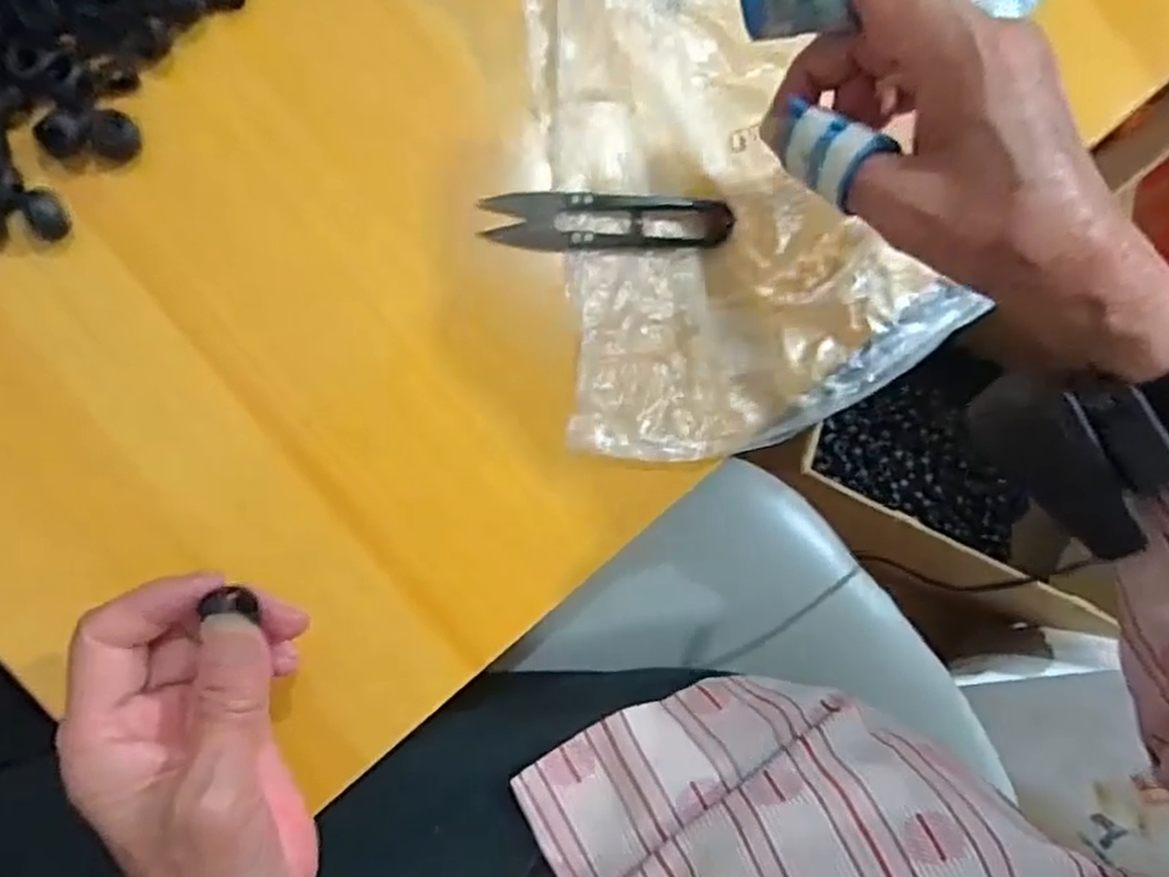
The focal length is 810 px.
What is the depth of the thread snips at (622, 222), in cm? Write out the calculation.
Opposite edges: (479, 209), (734, 222)
Actual size ≈ 10.6 cm
Apparent size = sqrt((734 - 479)^2 + (222 - 209)^2) = 255 px
Distance from the camera = focal length * actual size / apparent size = 810 * 10.6 / 255 = 33.7 cm
